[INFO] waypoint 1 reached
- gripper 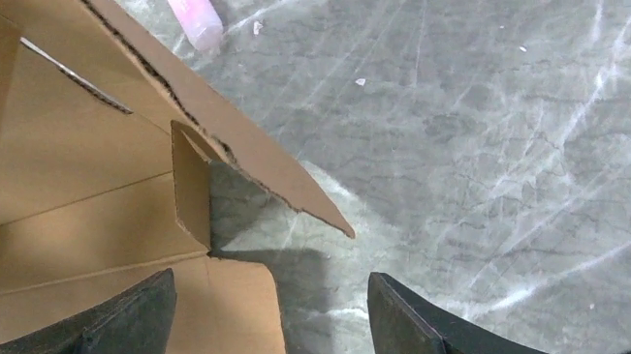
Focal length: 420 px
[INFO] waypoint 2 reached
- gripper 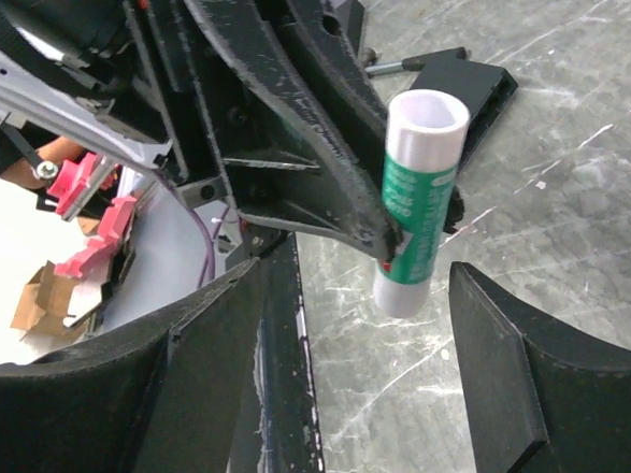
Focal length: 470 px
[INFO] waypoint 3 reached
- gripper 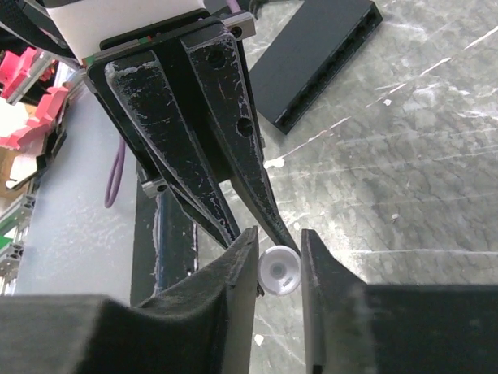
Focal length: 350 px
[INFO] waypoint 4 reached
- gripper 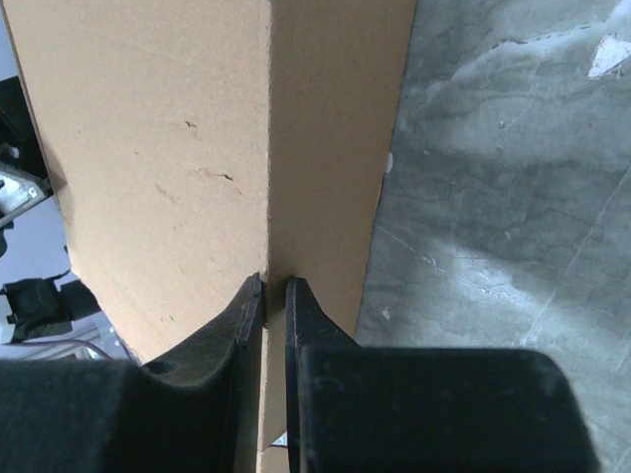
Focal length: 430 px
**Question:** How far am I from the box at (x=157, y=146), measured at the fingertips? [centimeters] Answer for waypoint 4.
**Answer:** 8.0 centimeters

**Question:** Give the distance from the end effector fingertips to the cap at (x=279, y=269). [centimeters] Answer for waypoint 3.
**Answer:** 1.3 centimeters

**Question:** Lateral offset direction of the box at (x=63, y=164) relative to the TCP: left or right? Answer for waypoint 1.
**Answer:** left

